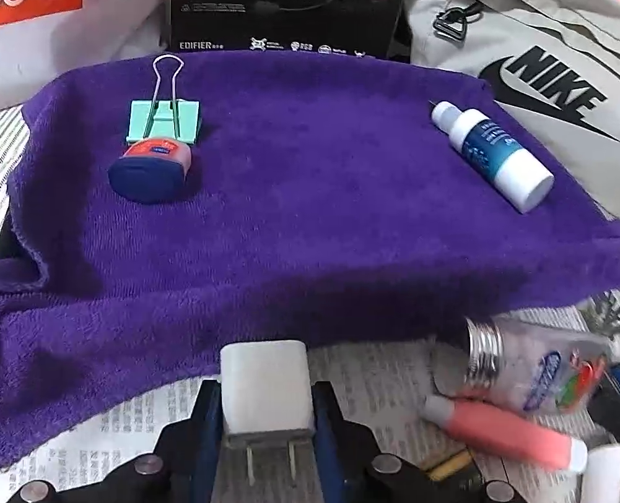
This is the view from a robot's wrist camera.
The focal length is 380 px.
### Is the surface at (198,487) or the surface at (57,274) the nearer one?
The surface at (198,487)

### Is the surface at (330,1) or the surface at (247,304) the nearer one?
The surface at (247,304)

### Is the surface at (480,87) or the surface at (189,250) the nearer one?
The surface at (189,250)

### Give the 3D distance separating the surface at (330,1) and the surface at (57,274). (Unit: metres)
Roughly 0.318 m

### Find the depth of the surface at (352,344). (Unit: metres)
Roughly 0.146 m

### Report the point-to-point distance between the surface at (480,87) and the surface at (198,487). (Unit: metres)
Roughly 0.347 m

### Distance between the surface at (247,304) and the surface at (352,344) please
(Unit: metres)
Roughly 0.055 m

